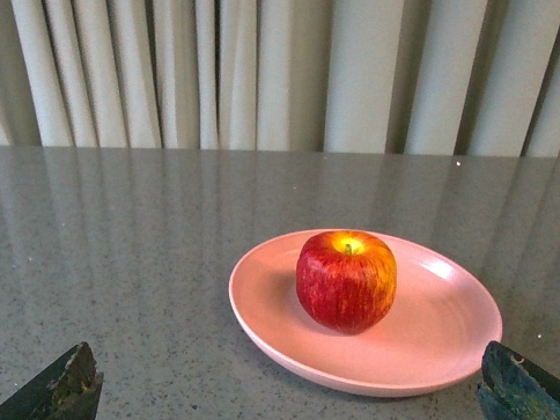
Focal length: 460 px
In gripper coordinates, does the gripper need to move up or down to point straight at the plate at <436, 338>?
Move down.

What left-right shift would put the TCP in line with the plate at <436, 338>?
For the plate at <436, 338>: 0.133 metres right.

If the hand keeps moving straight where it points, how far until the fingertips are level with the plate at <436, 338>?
The plate at <436, 338> is 0.177 metres ahead.

